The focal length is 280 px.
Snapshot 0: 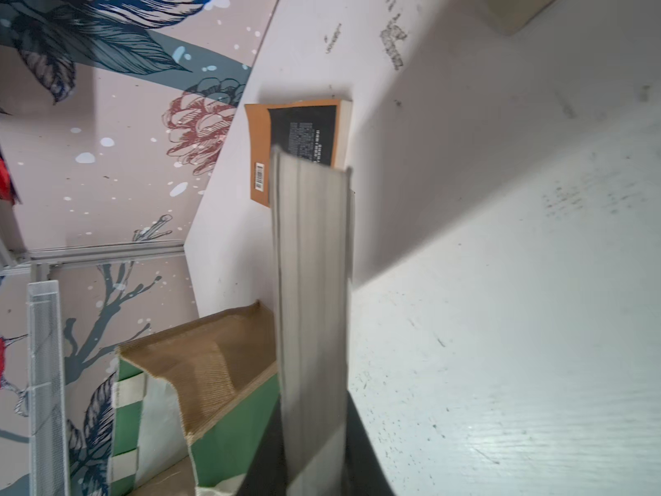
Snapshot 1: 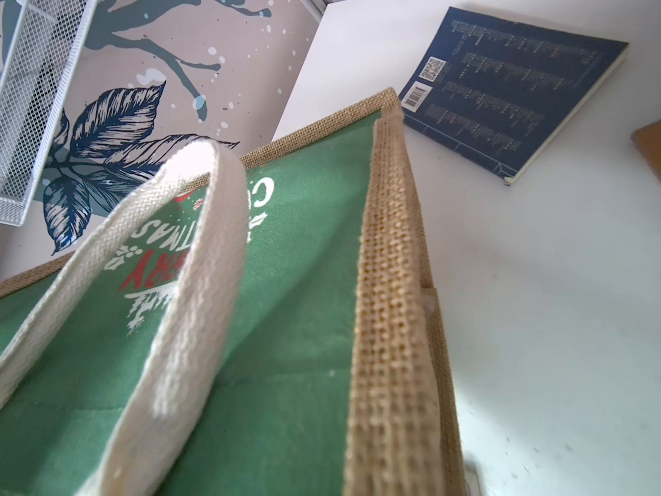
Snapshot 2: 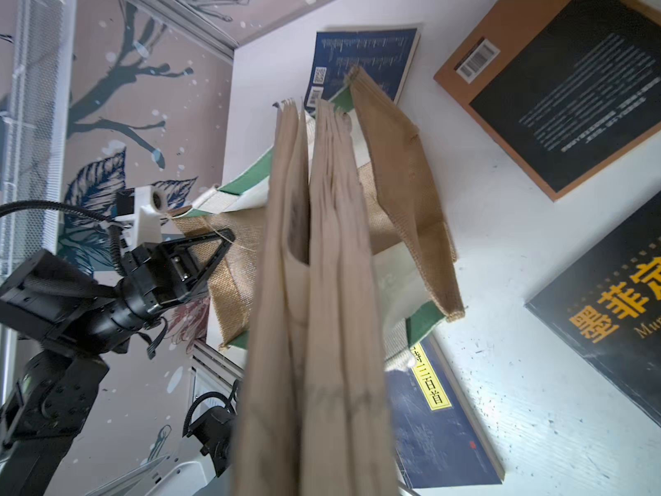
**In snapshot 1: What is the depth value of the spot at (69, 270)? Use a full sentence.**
The distance between the camera and the spot at (69, 270) comes out to 17.9 centimeters.

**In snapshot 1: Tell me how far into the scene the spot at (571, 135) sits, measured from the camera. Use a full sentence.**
From the lens, the spot at (571, 135) is about 27.3 centimeters away.

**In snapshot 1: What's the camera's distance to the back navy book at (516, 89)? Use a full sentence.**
The camera sees the back navy book at (516, 89) at a depth of 29.9 centimeters.

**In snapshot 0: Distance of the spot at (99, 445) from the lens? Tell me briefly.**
The spot at (99, 445) is at a depth of 63.2 centimeters.

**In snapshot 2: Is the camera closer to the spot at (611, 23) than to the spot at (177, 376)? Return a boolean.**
true

